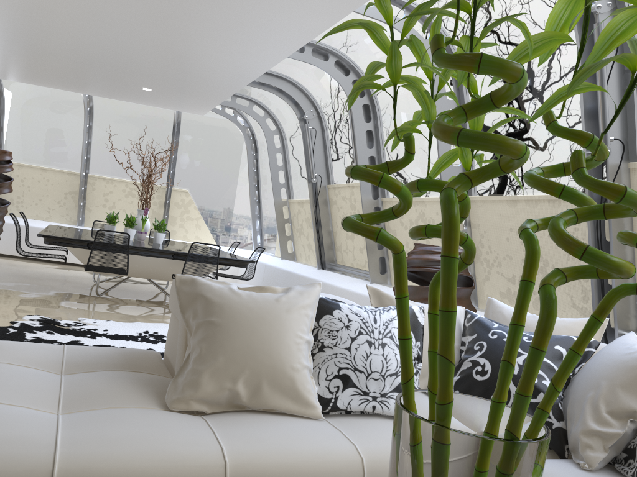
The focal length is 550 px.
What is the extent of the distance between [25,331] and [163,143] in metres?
6.29

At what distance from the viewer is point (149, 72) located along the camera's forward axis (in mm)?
6914

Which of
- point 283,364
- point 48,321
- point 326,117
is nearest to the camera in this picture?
point 283,364

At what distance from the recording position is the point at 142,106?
9971 mm

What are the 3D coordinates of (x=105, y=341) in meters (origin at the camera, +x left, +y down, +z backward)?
(1.81, 0.88, -4.70)

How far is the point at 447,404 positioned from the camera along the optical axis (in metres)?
0.67

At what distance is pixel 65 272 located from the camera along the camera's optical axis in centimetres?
897

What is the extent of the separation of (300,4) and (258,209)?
6.89m

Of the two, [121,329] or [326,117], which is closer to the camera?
[121,329]

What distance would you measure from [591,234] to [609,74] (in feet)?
3.29

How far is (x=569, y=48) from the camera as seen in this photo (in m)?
3.87

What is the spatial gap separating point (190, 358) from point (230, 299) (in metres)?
0.26

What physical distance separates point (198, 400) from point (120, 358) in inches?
26.0

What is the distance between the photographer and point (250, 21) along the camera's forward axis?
470 centimetres

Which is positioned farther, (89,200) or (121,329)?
(89,200)

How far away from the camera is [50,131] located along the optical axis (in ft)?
33.0

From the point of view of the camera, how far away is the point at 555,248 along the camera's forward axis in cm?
418

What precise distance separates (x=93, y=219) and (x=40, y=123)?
76.9 inches

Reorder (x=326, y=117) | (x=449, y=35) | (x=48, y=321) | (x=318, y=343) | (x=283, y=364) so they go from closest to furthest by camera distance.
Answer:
(x=283, y=364), (x=318, y=343), (x=449, y=35), (x=48, y=321), (x=326, y=117)

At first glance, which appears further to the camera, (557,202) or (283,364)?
(557,202)

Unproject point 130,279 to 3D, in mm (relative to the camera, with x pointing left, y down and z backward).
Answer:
(3214, 698, -9452)

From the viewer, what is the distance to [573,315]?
13.5ft

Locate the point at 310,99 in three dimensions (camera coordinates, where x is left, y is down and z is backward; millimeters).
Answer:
(107, -1914, -7562)
